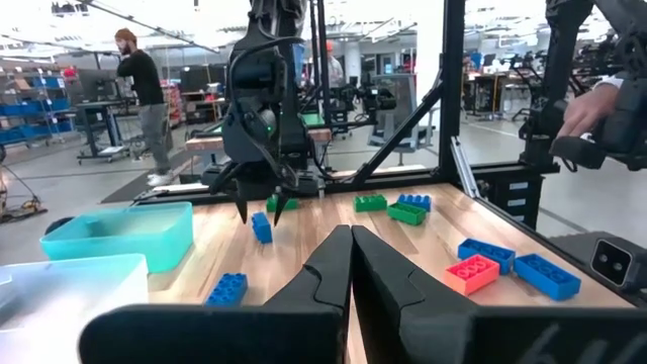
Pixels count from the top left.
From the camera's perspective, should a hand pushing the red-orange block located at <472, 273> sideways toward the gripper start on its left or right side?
Right.
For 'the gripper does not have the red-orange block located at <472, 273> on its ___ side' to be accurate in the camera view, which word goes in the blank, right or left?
Left.
